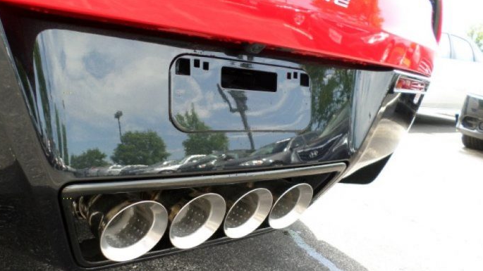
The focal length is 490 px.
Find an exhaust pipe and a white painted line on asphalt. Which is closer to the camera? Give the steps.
Exhaust pipe: pixel (125, 225), depth ≈ 92.3 cm
White painted line on asphalt: pixel (319, 257), depth ≈ 164.6 cm
Compare the depths: 92.3 < 164.6
Closer to the camera: exhaust pipe
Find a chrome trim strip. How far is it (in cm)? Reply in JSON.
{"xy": [199, 179], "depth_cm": 88.6}
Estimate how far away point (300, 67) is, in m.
0.948
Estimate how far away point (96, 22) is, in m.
0.724
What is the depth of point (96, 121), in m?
0.760
